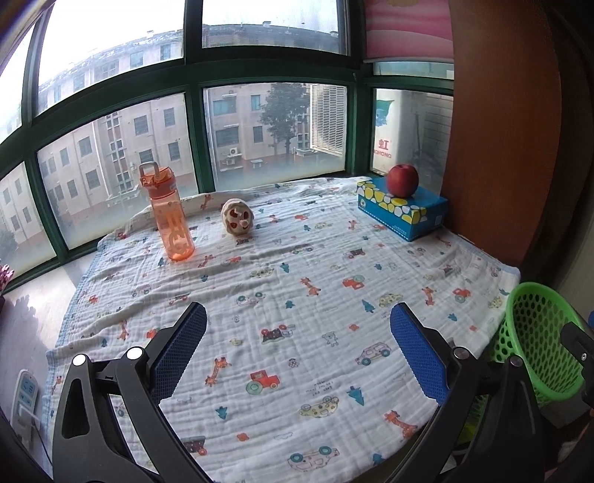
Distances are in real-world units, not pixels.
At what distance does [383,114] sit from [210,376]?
3.994 ft

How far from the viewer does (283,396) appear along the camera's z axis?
240 mm

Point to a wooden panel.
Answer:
[501,129]

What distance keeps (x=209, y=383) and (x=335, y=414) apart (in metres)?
0.17

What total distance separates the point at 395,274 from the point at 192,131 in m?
0.65

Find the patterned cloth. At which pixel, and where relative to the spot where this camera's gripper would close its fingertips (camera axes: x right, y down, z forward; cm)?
[297, 279], offset (-0.3, 3.9, 30.0)

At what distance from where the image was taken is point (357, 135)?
0.85 m

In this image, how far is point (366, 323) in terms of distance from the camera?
0.34 m

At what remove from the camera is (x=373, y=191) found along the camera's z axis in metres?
0.58

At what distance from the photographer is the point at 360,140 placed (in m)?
0.86

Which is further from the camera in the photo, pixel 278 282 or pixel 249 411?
pixel 278 282

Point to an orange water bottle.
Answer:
[168,216]

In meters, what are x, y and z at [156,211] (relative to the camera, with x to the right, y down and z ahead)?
(-0.305, -0.061, 0.418)

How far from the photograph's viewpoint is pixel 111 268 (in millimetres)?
447

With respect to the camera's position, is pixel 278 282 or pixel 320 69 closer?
pixel 278 282

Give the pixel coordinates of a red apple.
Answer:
[402, 181]

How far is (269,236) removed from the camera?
56.0 centimetres

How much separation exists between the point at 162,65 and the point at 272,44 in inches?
13.81

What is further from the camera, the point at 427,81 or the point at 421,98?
the point at 421,98

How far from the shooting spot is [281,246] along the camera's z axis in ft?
1.72

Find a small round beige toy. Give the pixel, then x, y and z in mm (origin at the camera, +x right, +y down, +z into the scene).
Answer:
(237, 217), at (-148, -55, 533)

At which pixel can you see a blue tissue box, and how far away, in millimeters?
[402, 209], 492 millimeters

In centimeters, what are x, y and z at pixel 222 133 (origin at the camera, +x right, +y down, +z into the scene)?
(-24.1, -33.8, 64.1)
